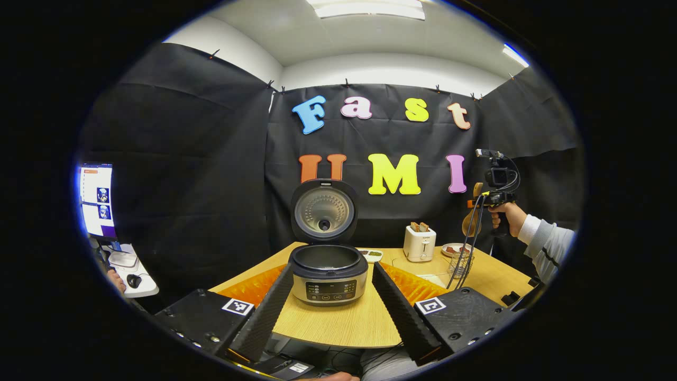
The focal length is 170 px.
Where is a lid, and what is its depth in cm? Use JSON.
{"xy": [323, 199], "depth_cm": 52.9}
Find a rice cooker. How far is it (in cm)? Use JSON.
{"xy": [313, 266], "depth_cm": 39.6}
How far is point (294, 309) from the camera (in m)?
0.348
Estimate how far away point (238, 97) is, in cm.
77.7
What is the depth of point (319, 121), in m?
1.081
